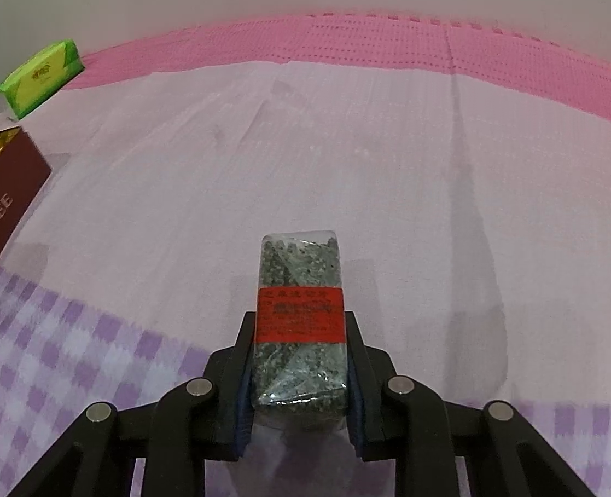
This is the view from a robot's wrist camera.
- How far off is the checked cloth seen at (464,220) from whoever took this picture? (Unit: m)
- ~0.152m
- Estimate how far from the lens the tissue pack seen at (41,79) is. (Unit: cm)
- ~32.0cm
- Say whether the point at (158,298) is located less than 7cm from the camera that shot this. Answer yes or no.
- no
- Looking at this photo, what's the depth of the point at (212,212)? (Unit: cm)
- ~17.2cm
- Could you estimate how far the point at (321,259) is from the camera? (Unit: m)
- ~0.109m
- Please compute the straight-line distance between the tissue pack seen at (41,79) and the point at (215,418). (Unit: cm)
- ~51.2cm
